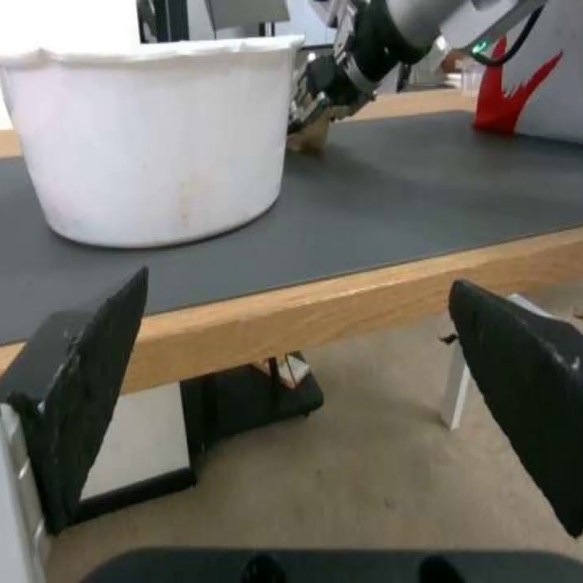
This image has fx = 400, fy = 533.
how big is the bowl located at (154, 138) lengthwise
[cm]

Somewhere around 18.2 centimetres.

